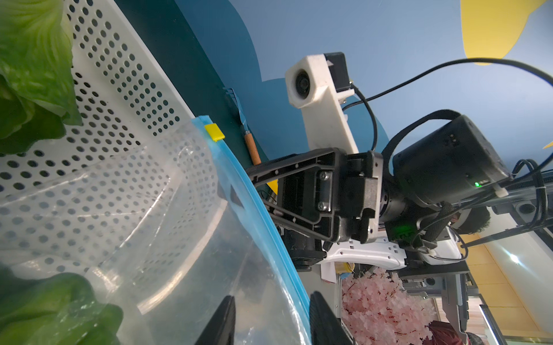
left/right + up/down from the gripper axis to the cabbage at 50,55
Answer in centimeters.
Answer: left 17.8 cm, up 10.7 cm
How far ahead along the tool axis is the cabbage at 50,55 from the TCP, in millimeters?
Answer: 122 mm
